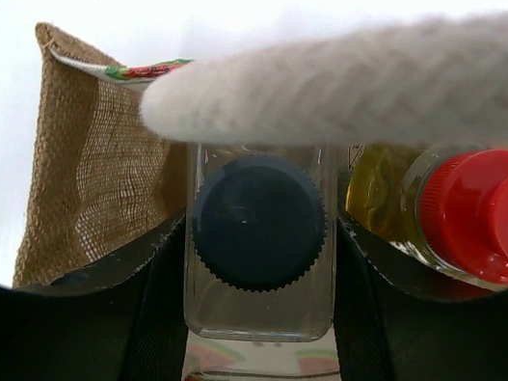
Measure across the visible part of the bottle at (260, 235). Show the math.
Physical span ~ 5.6 cm
Edges: (257, 339), (264, 147)
Span in the image = sqrt((264 - 257)**2 + (339 - 147)**2) = 192 px
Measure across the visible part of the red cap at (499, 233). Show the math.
Physical span ~ 2.8 cm
Edges: (499, 149), (499, 283)
Span in the image = 283 - 149 = 134 px
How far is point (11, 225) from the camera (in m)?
0.274
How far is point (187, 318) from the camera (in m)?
0.105
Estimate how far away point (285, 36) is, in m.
0.280
